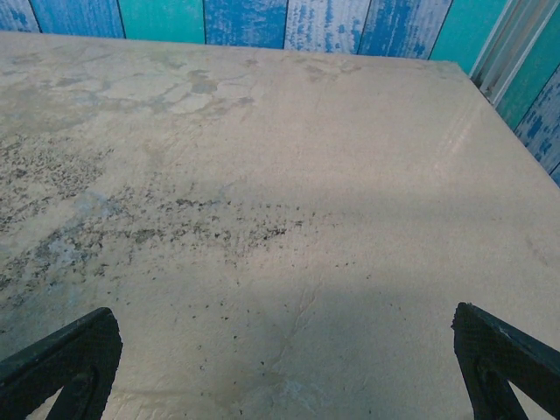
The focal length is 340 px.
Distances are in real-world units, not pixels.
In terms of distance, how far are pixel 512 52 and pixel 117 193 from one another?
1.520 feet

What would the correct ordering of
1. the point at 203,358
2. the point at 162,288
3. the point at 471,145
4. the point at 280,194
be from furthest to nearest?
the point at 471,145 > the point at 280,194 > the point at 162,288 > the point at 203,358

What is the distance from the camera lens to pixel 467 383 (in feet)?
0.289

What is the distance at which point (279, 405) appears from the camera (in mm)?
159

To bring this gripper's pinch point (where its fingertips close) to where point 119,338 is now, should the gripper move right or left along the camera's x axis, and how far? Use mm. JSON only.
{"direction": "left", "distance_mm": 47}

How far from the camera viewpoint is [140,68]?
1.148ft

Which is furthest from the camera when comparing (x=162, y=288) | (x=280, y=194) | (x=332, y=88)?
(x=332, y=88)

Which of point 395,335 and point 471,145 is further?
point 471,145

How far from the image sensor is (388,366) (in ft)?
0.577

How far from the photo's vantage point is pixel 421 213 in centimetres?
25.0

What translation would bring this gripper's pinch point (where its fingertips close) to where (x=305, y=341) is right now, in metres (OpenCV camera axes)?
(0.012, 0.038, 0.085)

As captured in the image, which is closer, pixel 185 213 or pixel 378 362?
pixel 378 362

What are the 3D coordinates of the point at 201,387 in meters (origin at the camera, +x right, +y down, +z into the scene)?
(-0.037, 0.085, 0.161)

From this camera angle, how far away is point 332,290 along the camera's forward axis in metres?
0.202

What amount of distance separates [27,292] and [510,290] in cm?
28.3

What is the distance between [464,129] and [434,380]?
0.247 metres

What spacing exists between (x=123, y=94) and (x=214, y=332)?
0.803ft

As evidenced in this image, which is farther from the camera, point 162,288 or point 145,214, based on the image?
point 145,214

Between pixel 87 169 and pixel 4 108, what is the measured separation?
4.56 inches

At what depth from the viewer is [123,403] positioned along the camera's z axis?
15.4cm

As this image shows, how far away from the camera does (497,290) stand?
21.2 centimetres

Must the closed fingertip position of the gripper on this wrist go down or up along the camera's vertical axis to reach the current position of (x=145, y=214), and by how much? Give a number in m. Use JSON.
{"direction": "up", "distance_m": 0.028}

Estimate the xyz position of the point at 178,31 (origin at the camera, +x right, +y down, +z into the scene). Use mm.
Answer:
(-122, -211, 406)

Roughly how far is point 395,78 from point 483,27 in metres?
0.142

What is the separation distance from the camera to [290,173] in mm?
265

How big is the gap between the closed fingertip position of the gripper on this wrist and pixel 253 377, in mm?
88

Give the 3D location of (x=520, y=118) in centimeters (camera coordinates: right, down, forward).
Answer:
(29.3, -10.9, 41.4)
